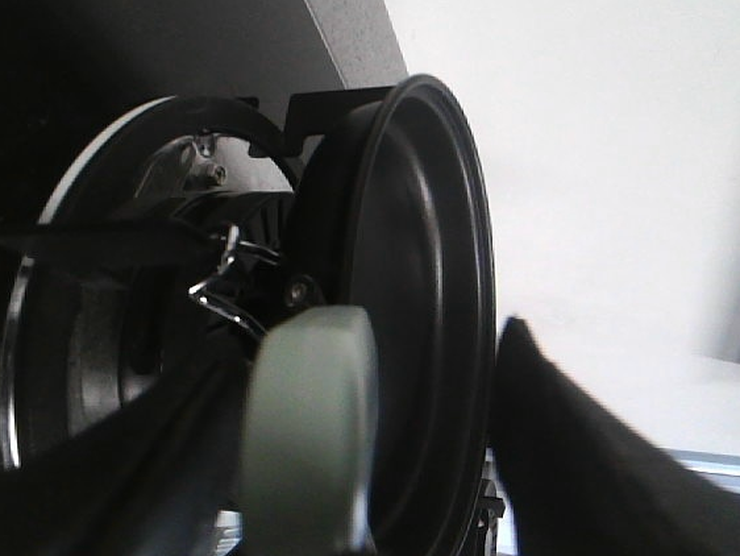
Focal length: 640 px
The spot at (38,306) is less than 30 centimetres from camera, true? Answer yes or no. yes
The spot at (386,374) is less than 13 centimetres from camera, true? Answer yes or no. no
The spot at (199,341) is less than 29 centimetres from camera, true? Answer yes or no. yes
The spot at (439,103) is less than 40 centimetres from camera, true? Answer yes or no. yes
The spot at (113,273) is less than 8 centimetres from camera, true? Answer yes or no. no
